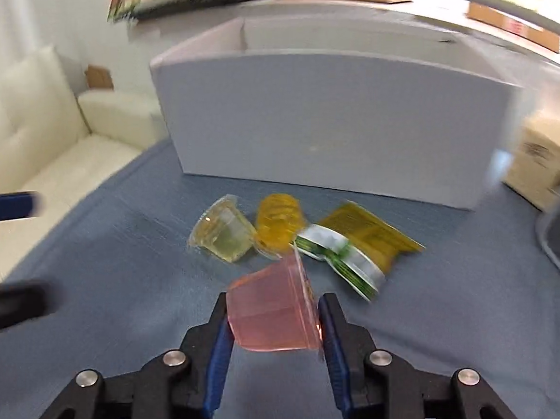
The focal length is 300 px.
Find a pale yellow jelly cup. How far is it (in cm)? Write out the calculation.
Position in the image: (224, 230)
Endpoints: (205, 211), (240, 258)
Size in the image = √((240 - 205)² + (258 - 211)²) = 59 px
Physical size ≈ 4.0 cm
Depth = focal length · physical size / size in the image = 300 · 4.0 / 59 = 20.3 cm
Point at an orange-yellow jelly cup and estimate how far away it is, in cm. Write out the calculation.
Position in the image: (278, 220)
Endpoints: (259, 248), (294, 197)
Size in the image = √((294 - 259)² + (248 - 197)²) = 62 px
Physical size ≈ 4.4 cm
Depth = focal length · physical size / size in the image = 300 · 4.4 / 62 = 21.3 cm
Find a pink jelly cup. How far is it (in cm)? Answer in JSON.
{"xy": [275, 312], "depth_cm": 10.7}
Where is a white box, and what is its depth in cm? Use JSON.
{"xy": [328, 124], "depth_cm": 21.1}
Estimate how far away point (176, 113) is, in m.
0.238
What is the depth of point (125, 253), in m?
0.224
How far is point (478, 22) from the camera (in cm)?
33.7
